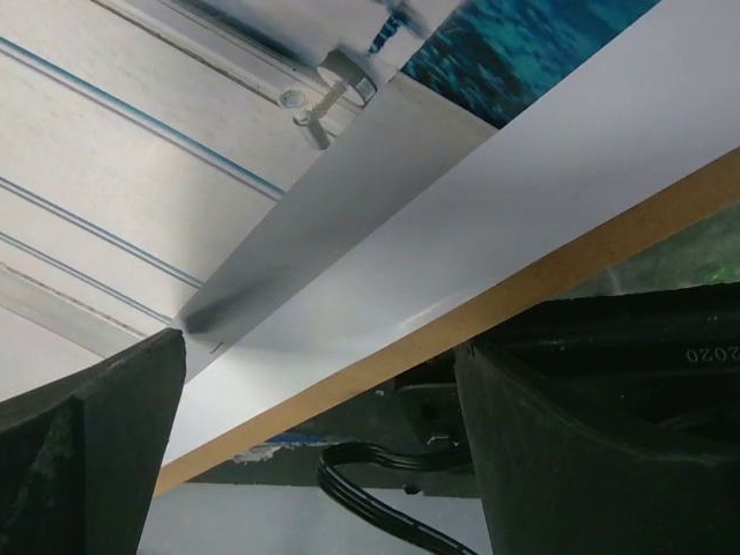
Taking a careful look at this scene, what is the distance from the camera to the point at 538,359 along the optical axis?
0.143 metres

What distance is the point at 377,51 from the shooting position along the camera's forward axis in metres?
0.085

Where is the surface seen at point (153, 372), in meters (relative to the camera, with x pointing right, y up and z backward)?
(-0.053, -0.023, -0.119)

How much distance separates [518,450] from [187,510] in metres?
0.303

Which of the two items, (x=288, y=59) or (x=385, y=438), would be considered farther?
(x=385, y=438)

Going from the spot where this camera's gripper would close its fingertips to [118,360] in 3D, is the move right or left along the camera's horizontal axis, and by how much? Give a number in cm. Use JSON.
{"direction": "left", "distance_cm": 4.1}

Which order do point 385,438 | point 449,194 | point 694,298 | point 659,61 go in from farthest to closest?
point 385,438 > point 694,298 > point 449,194 > point 659,61

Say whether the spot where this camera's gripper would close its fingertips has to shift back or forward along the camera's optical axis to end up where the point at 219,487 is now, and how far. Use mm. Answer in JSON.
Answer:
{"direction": "forward", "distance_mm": 138}

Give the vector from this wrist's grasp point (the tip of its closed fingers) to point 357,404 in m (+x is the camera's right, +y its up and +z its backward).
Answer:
(0.011, -0.029, -0.038)

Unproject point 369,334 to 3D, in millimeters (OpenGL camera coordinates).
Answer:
(0, -16, -140)

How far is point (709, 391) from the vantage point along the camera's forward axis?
0.440 feet

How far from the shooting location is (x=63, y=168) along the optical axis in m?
0.113

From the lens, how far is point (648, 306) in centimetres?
13.2

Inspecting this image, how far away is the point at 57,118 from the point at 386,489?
21.7 cm

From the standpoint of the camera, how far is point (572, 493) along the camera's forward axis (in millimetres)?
76

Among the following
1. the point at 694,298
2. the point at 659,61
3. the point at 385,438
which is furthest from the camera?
the point at 385,438

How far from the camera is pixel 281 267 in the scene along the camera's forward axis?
0.127 metres

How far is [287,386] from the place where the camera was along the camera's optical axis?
16.5 cm

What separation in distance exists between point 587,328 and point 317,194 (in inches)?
3.19

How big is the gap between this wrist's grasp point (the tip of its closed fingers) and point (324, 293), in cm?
2.3

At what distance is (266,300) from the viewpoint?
0.449ft

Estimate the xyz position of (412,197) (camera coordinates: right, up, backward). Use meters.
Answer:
(0.009, 0.017, -0.107)

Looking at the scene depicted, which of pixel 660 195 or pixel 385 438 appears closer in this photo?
pixel 660 195

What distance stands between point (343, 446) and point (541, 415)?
0.127 meters

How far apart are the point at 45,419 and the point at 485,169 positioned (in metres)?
0.089

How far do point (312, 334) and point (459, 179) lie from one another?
0.065m

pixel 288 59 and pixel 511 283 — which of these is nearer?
pixel 288 59
